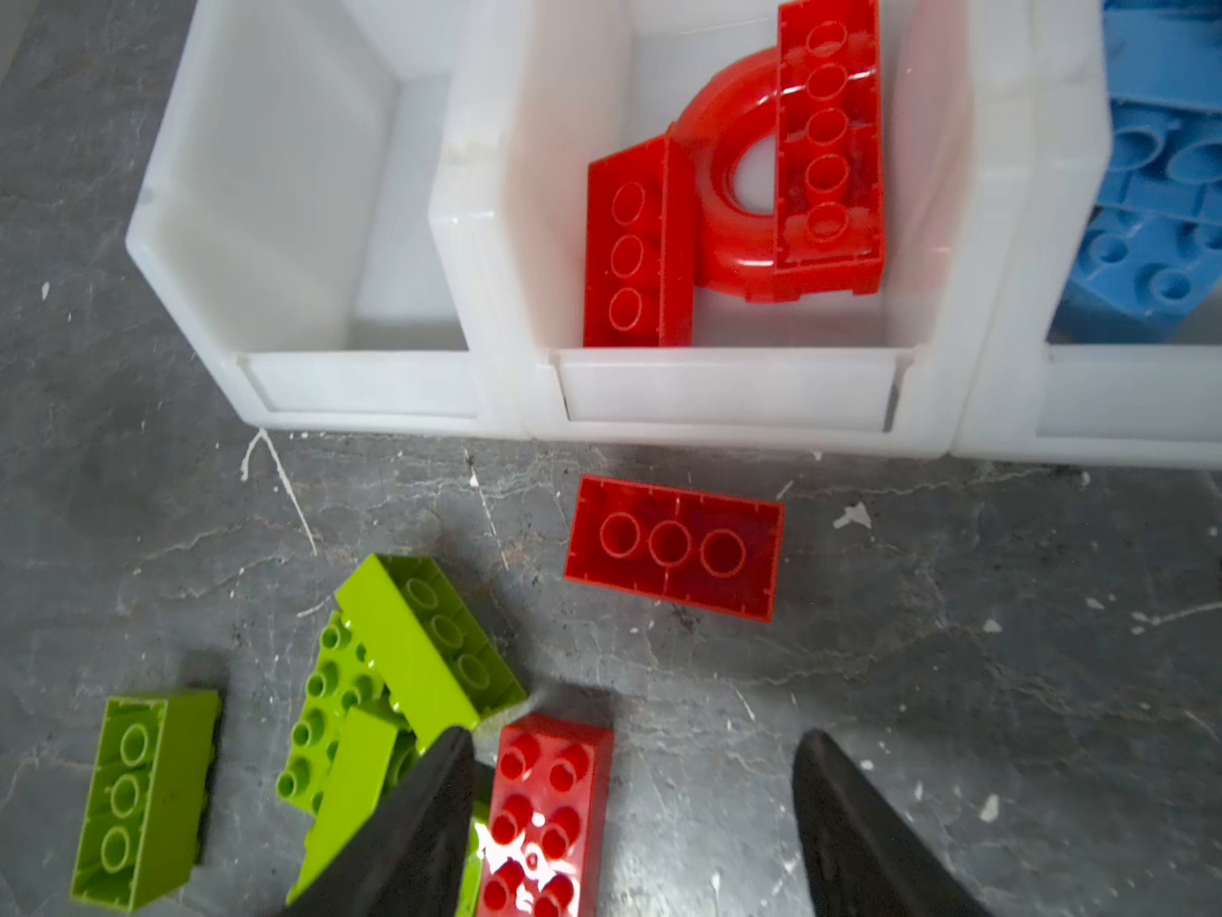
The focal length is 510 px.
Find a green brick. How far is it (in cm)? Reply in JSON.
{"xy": [441, 666], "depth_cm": 15.7}
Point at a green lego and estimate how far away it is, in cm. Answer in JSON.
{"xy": [156, 740], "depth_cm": 19.5}
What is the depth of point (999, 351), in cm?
11.3
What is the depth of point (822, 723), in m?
0.155
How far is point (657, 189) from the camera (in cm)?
16.2
